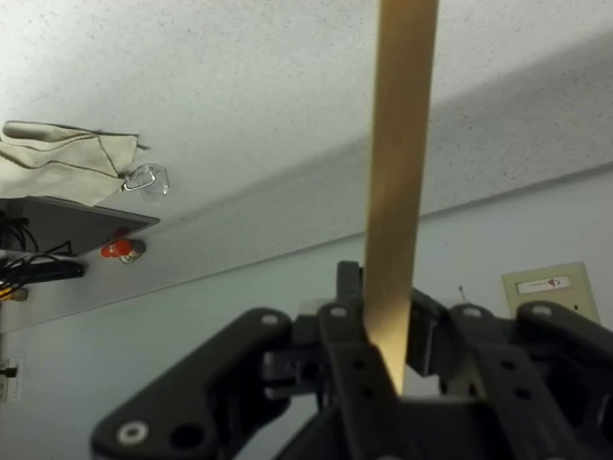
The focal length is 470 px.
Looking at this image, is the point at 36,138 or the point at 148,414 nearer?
the point at 148,414

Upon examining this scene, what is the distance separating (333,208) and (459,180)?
151 millimetres

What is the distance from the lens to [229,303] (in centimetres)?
67.8

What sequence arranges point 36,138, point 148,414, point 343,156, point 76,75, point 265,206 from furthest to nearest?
point 265,206
point 343,156
point 36,138
point 76,75
point 148,414

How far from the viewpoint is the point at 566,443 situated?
7.7 cm

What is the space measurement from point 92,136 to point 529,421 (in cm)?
48.3

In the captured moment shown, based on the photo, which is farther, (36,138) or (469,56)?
(36,138)

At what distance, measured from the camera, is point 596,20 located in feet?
1.292

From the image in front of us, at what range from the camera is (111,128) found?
47.1cm

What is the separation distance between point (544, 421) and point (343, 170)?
0.507 meters

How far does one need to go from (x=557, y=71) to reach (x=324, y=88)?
0.696 feet

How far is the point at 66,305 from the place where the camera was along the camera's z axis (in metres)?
0.973

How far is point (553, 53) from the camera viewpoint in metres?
0.429

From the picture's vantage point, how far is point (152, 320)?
0.786 meters

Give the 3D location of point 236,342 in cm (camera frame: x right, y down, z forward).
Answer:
(-1.7, 2.7, 11.2)

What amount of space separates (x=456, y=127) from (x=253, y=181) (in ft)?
0.877

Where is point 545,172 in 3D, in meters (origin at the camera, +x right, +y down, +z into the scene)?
(0.222, -0.053, 0.455)

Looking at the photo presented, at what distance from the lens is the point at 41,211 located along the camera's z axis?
2.190ft

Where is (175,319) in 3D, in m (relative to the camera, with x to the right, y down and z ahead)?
(-0.212, 0.146, 0.746)

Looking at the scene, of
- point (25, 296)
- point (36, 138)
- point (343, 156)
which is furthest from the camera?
point (25, 296)

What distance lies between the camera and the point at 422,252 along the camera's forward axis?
0.523 meters

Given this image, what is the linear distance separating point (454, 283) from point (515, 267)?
6.1 cm

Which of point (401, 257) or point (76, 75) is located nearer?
point (401, 257)
